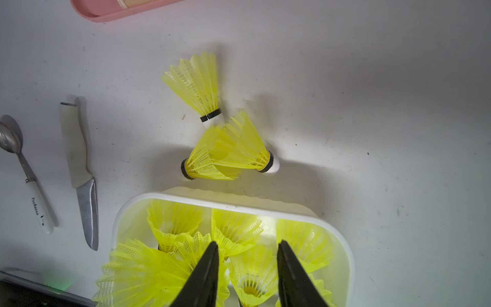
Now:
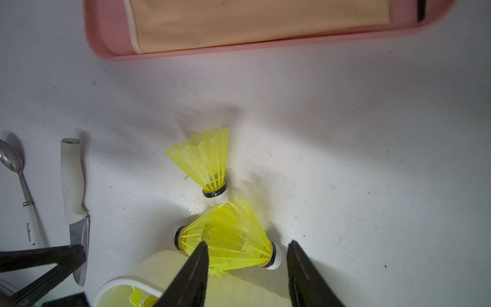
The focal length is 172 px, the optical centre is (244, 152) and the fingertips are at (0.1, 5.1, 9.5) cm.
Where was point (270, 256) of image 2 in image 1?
[267, 161]
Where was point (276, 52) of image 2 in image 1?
out of view
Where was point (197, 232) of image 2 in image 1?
[200, 153]
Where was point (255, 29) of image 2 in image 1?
out of view
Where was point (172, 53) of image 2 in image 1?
[155, 3]
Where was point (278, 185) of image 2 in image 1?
[266, 105]
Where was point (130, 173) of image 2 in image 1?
[129, 127]
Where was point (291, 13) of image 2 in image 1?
out of view
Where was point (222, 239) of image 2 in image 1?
[223, 153]
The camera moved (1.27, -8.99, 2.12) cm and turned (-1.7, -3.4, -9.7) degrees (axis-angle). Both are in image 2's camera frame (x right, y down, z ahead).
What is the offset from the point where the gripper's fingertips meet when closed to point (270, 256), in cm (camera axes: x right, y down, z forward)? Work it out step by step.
Match in image 1: (267, 161)
Lens distortion: small
Corrected for the turn = (267, 161) rotated by (1.7, 3.4, 9.7) degrees = (276, 161)
Parallax in y = 161 - 256 = -95 px
Pixels from centre = 161 - 152 = 9 px
Depth = (focal length * move down - pixels from centre * move ahead) / parallax = (172 * (-8.99) - 9 * 2.12) / (-95) = (-1546.28 - 19.08) / (-95) = -1565.36 / (-95) = 16.5 cm
Right of the camera ≈ 2.6 cm
Down from the camera ≈ 9.2 cm
Offset = (right, down, depth) - fingertips = (2.6, 9.2, 16.5) - (0.1, 5.1, 9.5) = (2.5, 4.1, 7.0) cm
Between the fingers? no
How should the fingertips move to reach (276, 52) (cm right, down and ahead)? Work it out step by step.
Match in image 1: out of view, so can't triangulate
Depth by eye ≈ 18.1 cm
Right of the camera ≈ 3.4 cm
Down from the camera ≈ -9.9 cm
Offset = (right, down, depth) - fingertips = (3.4, -9.9, 18.1) - (0.1, 5.1, 9.5) = (3.3, -15.0, 8.6) cm
Between the fingers? no
